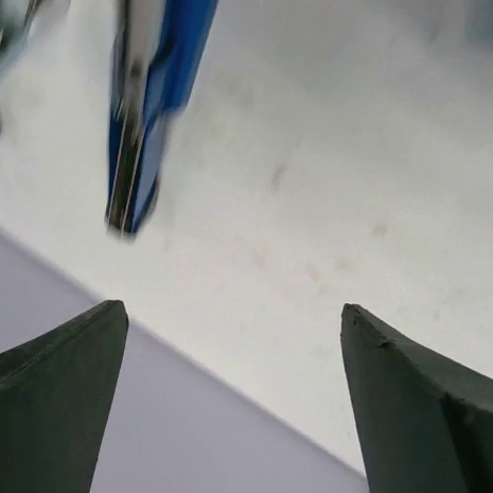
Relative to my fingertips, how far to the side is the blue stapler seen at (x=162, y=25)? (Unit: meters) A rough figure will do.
left by 0.03 m
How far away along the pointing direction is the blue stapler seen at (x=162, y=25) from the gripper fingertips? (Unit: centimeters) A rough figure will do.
10 cm
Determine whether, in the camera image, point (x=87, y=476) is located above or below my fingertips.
below
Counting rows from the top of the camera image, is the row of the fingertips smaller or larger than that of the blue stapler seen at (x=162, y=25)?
larger
